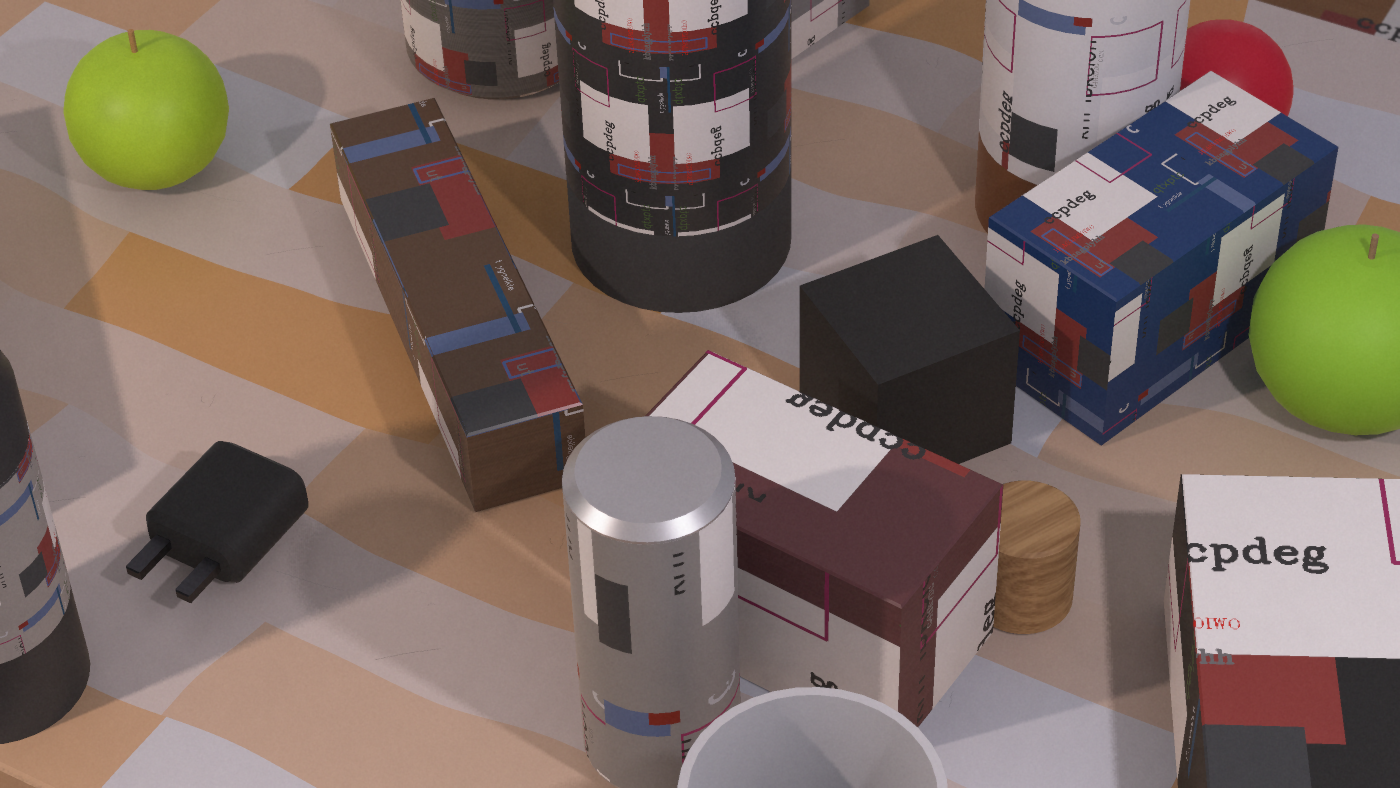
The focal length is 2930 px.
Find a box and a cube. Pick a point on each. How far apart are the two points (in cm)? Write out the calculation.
Box: pixel (846, 543), depth ~ 94.8 cm
Cube: pixel (913, 350), depth ~ 103.7 cm
Gap across the image ~ 7.0 cm
Depth gap = 103.7 - 94.8 = 8.9 cm
Total distance = sqrt(gap across the image**2 + depth gap**2) = sqrt(7.0**2 + 8.9**2) = 11.3 cm
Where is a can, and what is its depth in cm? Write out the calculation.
Position in the image: (652, 593)
Edges: (572, 603), (737, 600)
Apparent size = sqrt((737 - 572)**2 + (603 - 600)**2) = 165 px
True size ~ 5.2 cm
Distance from the camera = focal length * true size / apparent size = 2930 * 5.2 / 165 = 92.3 cm
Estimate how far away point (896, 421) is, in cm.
104.3
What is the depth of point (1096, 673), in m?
1.006
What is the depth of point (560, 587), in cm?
103.9
